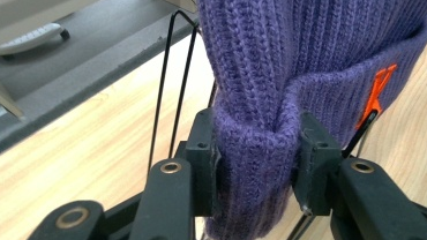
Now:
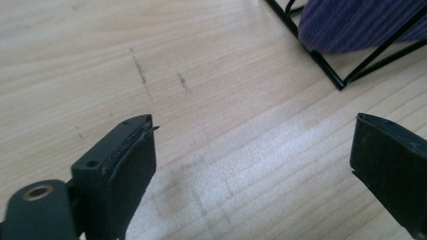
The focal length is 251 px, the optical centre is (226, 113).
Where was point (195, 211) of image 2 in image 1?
out of view
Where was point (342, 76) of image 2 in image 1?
out of view
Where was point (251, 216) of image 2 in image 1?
out of view
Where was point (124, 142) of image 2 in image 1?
on the gripper
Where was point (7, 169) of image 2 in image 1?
out of view
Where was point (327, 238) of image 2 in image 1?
out of view
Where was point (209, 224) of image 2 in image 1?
out of view
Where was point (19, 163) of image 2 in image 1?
out of view
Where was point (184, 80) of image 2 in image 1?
out of view
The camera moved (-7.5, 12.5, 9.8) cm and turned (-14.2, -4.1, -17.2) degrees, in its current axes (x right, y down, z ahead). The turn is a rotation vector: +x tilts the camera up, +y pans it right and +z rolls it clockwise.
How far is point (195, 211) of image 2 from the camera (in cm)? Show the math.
Match in image 1: out of view, so can't triangulate
Estimated depth ≈ 12.4 cm
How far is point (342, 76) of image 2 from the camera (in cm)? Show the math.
Match in image 1: out of view, so can't triangulate
Estimated depth ≈ 15.6 cm
